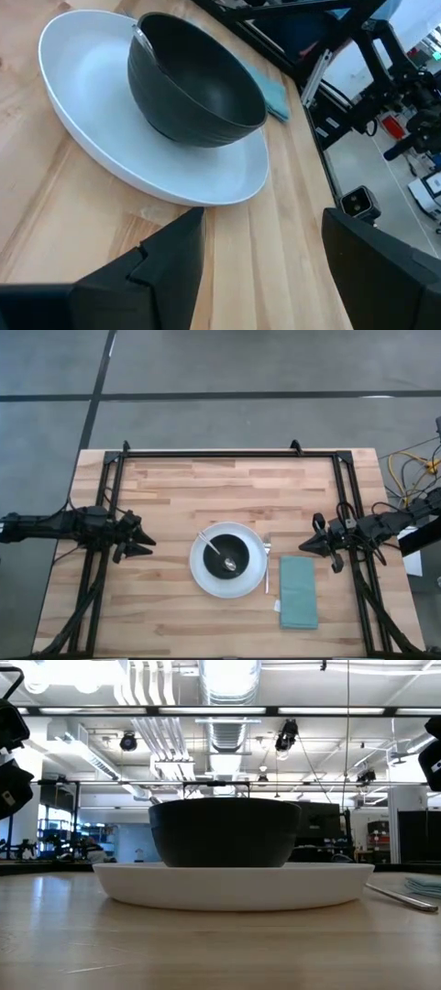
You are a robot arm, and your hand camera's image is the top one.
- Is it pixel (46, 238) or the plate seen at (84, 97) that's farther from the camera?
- The plate seen at (84, 97)
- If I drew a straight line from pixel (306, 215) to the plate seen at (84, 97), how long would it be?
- Roughly 25 cm
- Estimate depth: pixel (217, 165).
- Roughly 30 cm
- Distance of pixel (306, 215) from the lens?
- Roughly 35 cm
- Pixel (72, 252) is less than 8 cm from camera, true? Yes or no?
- No
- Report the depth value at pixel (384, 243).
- Roughly 7 cm
